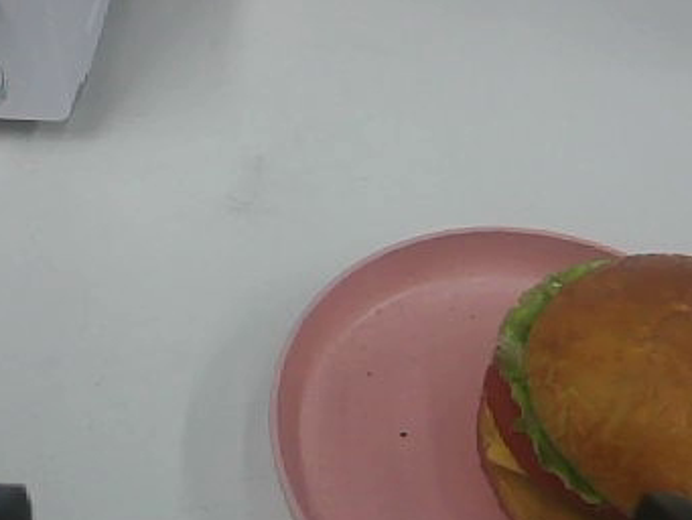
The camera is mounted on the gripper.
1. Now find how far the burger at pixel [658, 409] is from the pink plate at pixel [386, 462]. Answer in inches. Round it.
Looks like 5 in.
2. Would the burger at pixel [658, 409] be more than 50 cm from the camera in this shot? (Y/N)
N
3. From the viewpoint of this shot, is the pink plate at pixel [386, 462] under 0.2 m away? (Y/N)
N
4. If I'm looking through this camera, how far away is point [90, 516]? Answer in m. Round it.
I'd estimate 0.39 m.
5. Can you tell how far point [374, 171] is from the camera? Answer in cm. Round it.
52 cm or so.
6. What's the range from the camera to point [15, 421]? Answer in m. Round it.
That's 0.41 m.
